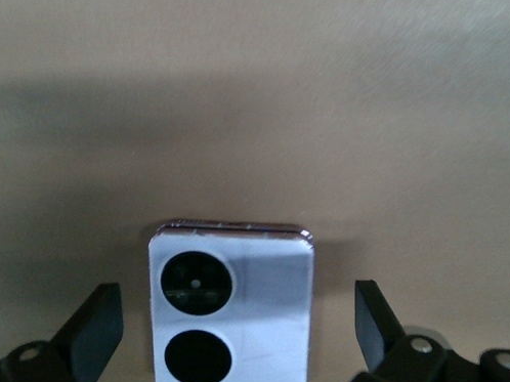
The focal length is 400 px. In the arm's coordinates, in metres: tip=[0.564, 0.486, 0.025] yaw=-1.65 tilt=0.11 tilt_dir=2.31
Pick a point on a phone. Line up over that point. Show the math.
Phone: at (231, 283)
Spot straight below the gripper: (240, 280)
Gap right in the picture ≈ -0.004 m
Gap up in the picture ≈ -0.001 m
Picture right, in the arm's axes = (cos(yaw), sin(yaw)) = (cos(-1.65), sin(-1.65)) = (-0.079, -0.997)
Picture up, in the arm's axes = (-sin(yaw), cos(yaw)) = (0.997, -0.079)
Move = gap right · picture right + gap up · picture up = -0.004 · (-0.079, -0.997) + (-0.001) · (0.997, -0.079) = (-0.001, 0.004) m
Goal = tip + move = (0.564, 0.486) + (-0.001, 0.004) = (0.563, 0.490) m
Distance to move = √((-0.001)² + 0.004²) = 0.004 m
Lined up before the move (within 0.02 m)? 0.004 < 0.02, so yes
